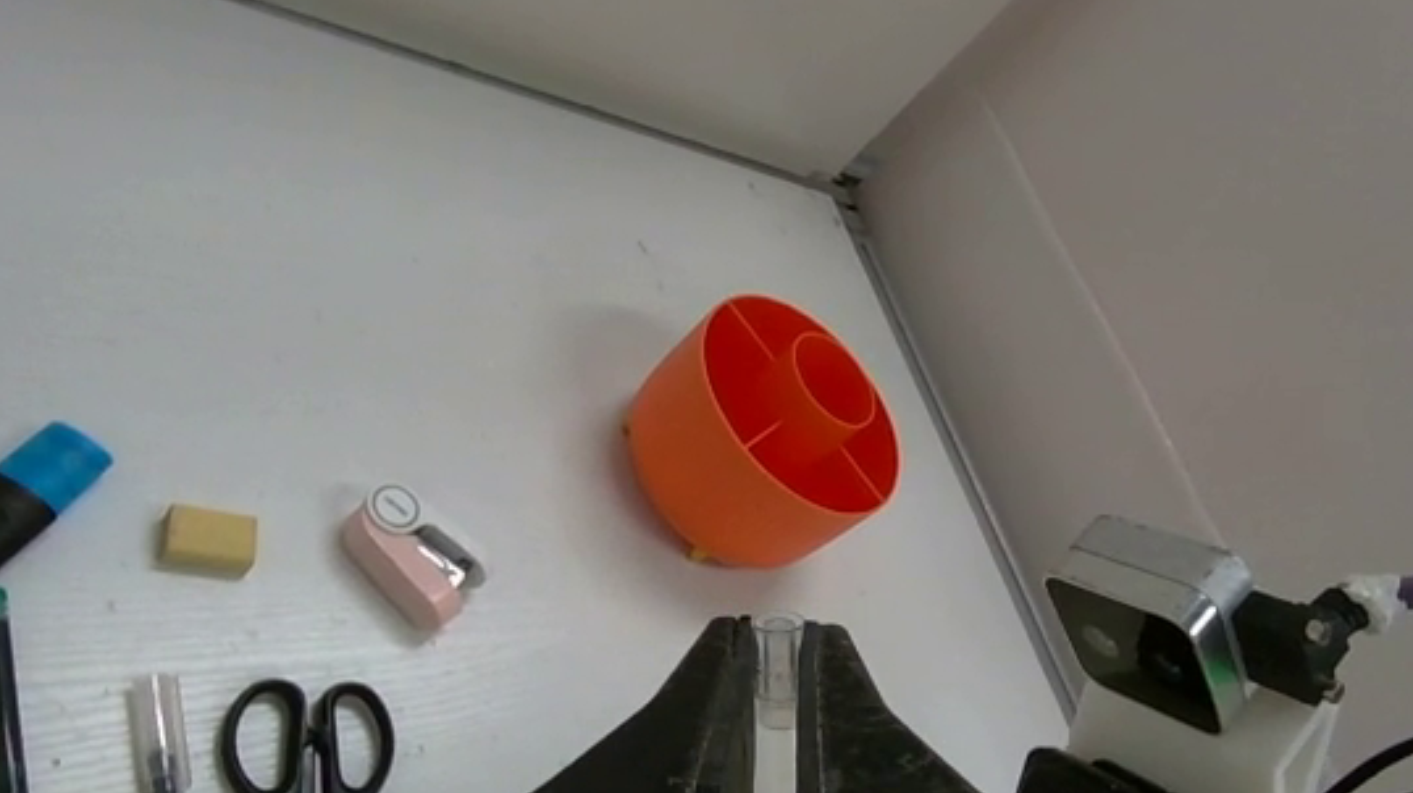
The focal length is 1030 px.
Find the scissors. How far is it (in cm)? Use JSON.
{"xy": [305, 731], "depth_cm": 40.7}
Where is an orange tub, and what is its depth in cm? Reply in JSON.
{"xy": [760, 429], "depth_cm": 56.4}
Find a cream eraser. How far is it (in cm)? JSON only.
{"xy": [214, 542], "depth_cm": 41.1}
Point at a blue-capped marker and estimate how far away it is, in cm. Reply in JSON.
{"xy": [56, 463], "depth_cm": 38.2}
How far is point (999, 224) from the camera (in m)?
0.91
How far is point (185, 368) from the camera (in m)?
0.45
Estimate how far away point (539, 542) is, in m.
0.54
